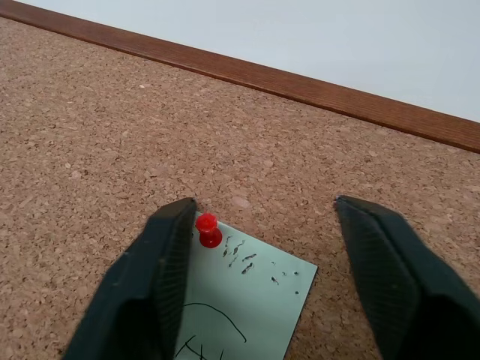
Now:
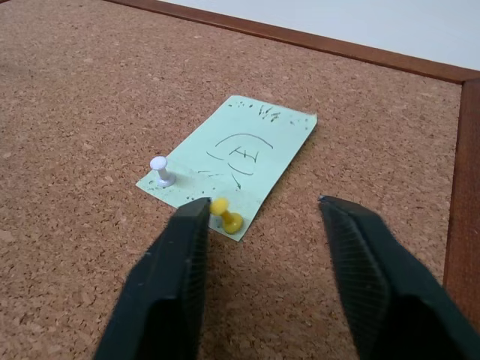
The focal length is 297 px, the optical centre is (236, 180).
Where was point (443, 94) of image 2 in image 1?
out of view
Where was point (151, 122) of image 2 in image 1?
[57, 276]
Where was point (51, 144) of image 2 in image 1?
out of view
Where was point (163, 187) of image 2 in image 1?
out of view
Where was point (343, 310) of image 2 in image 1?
on the gripper
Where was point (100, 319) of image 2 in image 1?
out of view
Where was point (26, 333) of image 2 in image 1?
out of view
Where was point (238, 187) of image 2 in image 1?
out of view
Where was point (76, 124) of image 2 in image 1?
out of view
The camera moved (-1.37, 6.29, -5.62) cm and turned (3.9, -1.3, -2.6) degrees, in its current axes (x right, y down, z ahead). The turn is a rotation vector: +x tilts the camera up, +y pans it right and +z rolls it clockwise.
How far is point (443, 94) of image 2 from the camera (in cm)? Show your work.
Same point in image 1: out of view, so can't triangulate
Depth by eye ≈ 16.3 cm
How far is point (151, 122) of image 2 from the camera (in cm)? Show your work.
Same point in image 1: (57, 276)
Lens distortion: small
Without the rotation = (57, 276) rotated by (-3.9, 1.3, 2.6) degrees = (57, 289)
Disparity in y = 289 - 122 = 167 px
Pixels from centre = 289 - 180 = 109 px
Depth = (focal length · move down - pixels from centre · move ahead) / disparity = (297 · 6.29 - 109 · (-5.62)) / 167 = (1868.13 - (-612.58)) / 167 = 2480.71 / 167 = 14.9 cm
